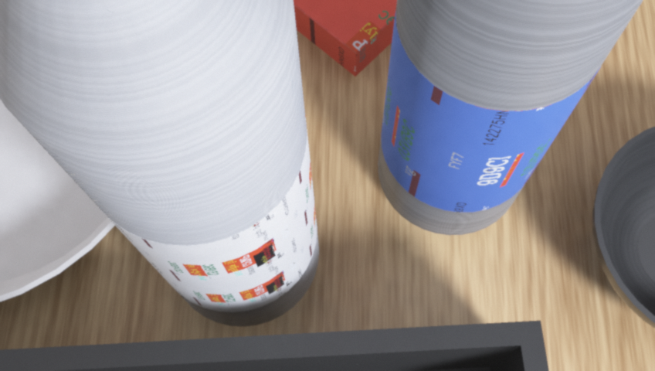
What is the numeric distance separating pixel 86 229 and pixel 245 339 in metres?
0.151

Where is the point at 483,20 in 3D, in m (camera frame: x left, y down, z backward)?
(-0.050, -0.053, -0.225)

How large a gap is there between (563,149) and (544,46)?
0.718 feet

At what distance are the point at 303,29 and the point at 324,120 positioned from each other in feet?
0.214

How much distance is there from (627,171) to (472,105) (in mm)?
174

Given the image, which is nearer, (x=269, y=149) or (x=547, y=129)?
(x=269, y=149)

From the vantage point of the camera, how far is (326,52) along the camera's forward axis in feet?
1.510

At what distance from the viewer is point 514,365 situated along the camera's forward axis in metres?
0.327

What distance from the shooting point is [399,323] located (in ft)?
1.294

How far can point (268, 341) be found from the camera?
31.8cm

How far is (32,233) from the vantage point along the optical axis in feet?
1.361

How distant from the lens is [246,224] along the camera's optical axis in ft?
0.820

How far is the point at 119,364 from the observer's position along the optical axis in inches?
12.40

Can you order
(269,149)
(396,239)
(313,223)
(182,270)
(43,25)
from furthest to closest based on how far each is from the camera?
(396,239) → (313,223) → (182,270) → (269,149) → (43,25)

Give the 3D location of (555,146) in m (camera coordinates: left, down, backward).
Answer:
(-0.143, -0.024, -0.434)

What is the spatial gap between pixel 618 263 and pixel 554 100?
0.166 m

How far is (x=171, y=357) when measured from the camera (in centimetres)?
31.6

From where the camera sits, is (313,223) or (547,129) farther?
(313,223)

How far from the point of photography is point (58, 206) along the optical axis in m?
0.421

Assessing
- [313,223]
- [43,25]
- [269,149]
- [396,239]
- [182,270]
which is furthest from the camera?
[396,239]

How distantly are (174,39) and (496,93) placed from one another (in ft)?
0.450

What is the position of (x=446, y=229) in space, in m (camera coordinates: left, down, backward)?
(-0.070, 0.025, -0.404)
